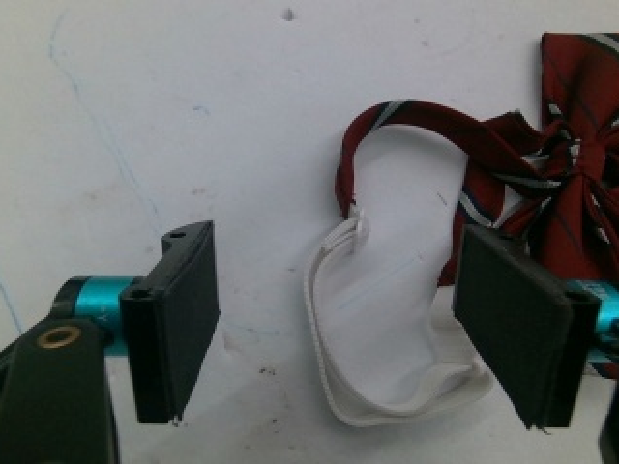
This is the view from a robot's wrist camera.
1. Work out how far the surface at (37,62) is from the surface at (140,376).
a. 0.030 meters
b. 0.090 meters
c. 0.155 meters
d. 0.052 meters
c. 0.155 meters
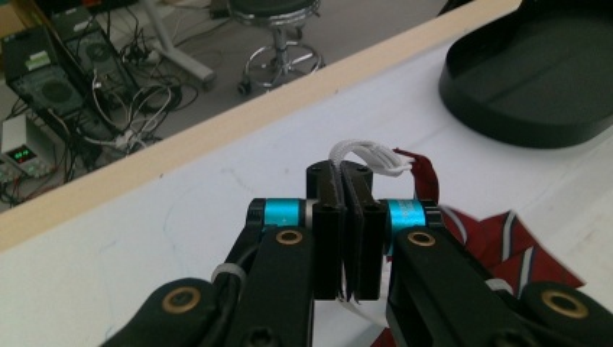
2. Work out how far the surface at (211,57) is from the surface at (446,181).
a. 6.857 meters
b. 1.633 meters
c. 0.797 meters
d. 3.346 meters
b. 1.633 meters
